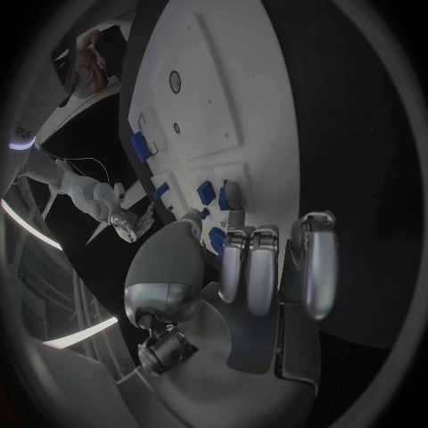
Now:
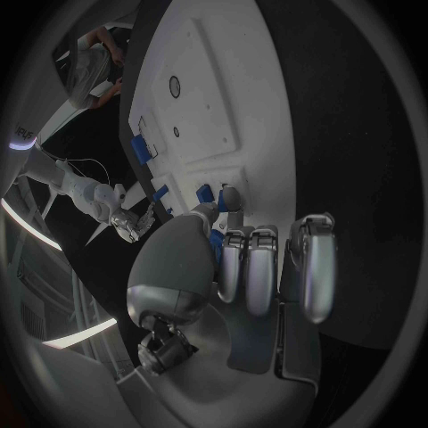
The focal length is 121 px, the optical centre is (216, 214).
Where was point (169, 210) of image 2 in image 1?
[170, 208]
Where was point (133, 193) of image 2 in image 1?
[133, 191]
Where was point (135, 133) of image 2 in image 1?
[135, 130]
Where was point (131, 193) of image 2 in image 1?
[131, 192]
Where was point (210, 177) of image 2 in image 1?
[212, 174]
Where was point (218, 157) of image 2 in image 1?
[219, 153]
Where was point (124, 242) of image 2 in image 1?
[123, 242]
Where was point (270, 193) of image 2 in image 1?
[273, 189]
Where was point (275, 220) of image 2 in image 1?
[277, 219]
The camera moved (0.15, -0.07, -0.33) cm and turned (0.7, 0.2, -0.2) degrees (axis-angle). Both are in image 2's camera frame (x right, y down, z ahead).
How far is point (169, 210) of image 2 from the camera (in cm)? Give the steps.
Same point in image 1: (170, 208)
Lens distortion: small
Without the rotation = (170, 208) rotated by (-0.7, -0.2, 0.2) degrees = (170, 209)
Disparity in x = 170 - 169 = 1 px, too small to triangulate
Estimated depth ≈ 33.4 cm
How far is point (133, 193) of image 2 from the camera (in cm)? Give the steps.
Same point in image 1: (133, 191)
Lens distortion: too large to triangulate
Estimated depth ≈ 127.3 cm
